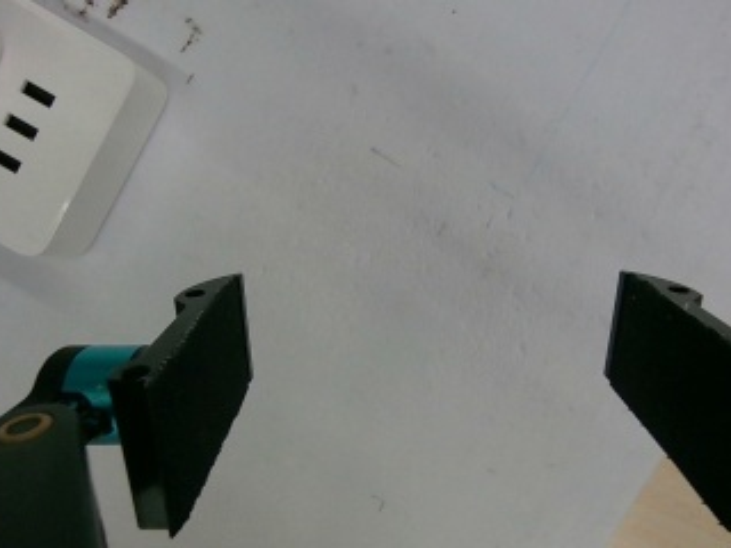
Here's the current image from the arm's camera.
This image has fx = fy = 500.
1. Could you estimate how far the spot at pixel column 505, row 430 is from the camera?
8.8 in.
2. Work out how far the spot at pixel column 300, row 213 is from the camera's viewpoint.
8.6 in.
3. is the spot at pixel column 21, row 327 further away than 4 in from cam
Yes.
